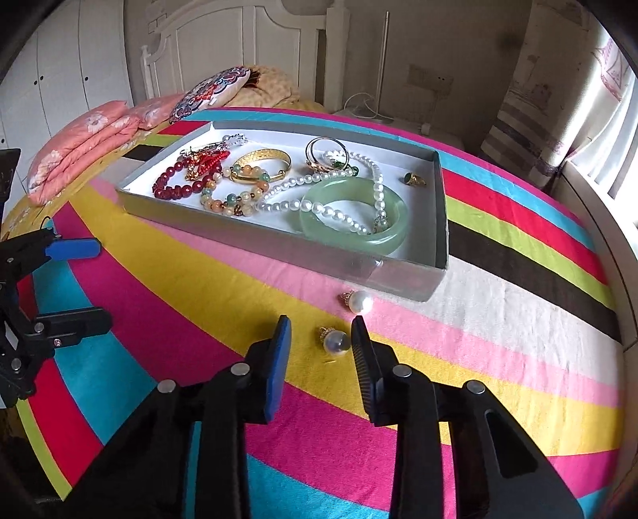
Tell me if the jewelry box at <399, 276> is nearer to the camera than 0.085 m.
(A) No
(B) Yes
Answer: A
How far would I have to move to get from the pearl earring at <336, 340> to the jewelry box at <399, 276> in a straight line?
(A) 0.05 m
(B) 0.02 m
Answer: A
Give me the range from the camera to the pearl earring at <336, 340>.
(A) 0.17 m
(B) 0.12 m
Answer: B
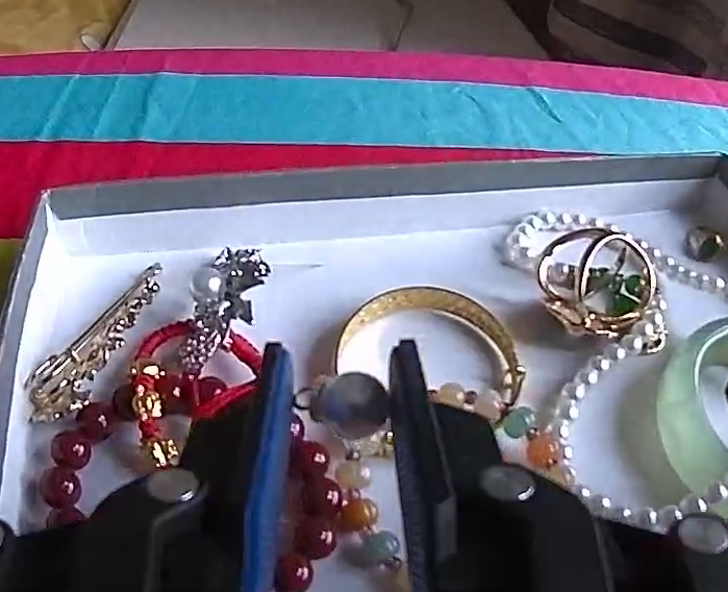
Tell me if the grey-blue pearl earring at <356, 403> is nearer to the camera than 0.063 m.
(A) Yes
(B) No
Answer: B
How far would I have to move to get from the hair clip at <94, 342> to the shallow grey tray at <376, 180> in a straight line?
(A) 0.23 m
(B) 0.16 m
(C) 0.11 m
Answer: C
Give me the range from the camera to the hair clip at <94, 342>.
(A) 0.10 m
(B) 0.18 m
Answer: B
